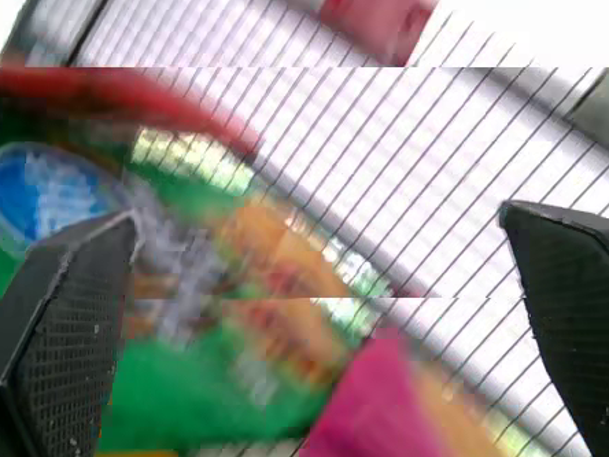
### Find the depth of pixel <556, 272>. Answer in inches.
Roughly 3.6 inches.

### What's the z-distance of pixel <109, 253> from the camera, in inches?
Roughly 3.5 inches.

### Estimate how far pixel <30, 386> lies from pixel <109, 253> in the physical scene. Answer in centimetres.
Roughly 3.1 centimetres.

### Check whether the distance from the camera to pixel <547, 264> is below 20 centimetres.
Yes.

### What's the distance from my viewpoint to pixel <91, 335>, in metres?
Roughly 0.081 metres.

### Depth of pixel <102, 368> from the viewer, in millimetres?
Roughly 86 millimetres.

